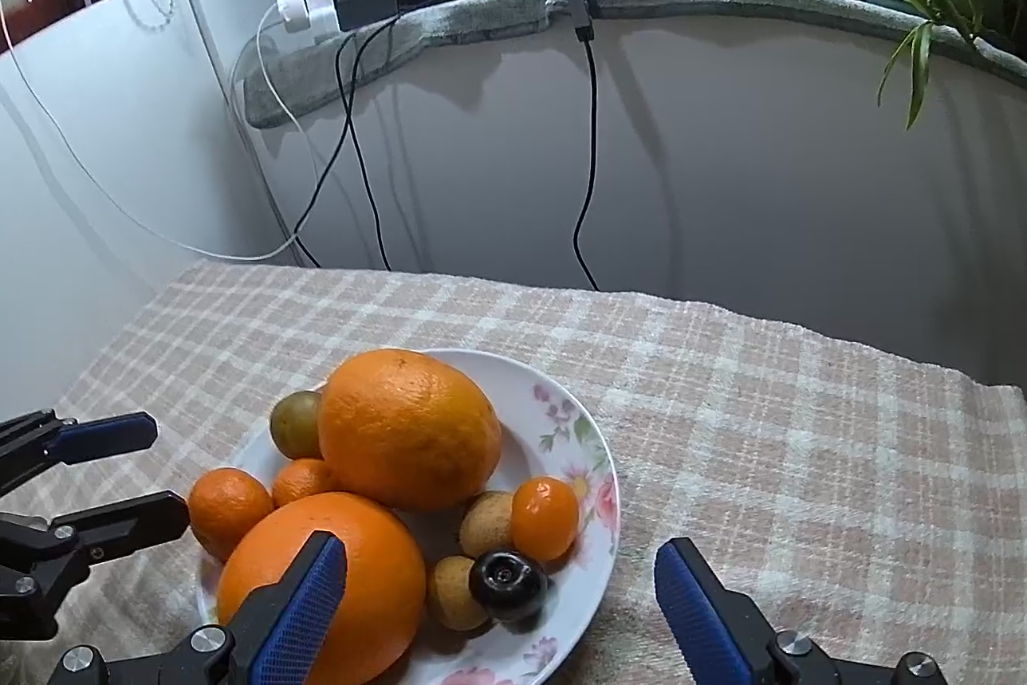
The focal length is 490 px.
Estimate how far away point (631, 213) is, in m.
0.400
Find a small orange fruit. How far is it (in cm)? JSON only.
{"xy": [229, 501], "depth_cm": 16.9}
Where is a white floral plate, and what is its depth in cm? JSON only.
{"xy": [450, 684], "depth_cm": 14.1}
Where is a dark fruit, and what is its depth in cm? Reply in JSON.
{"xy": [508, 584], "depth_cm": 14.2}
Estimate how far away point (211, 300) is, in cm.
42.4
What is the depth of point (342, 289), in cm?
37.0
